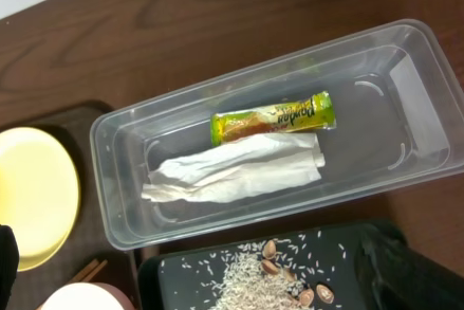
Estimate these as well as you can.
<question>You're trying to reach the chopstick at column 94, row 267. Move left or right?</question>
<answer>Left.</answer>
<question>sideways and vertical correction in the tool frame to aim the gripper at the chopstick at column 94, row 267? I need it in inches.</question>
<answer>Left by 4.3 in and down by 10.1 in.</answer>
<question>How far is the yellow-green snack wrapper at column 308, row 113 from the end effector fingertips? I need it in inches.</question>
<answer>About 12.0 in.</answer>
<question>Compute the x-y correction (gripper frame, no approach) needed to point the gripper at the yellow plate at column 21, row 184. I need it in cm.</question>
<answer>Left by 22.4 cm and down by 19.1 cm.</answer>
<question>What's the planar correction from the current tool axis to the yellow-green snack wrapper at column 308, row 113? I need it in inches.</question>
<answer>Right by 5.2 in and down by 2.4 in.</answer>
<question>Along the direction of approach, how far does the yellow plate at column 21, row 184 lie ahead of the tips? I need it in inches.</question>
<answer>About 12.8 in.</answer>
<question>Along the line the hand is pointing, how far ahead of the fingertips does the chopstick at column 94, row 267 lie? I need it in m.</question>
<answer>About 0.243 m.</answer>
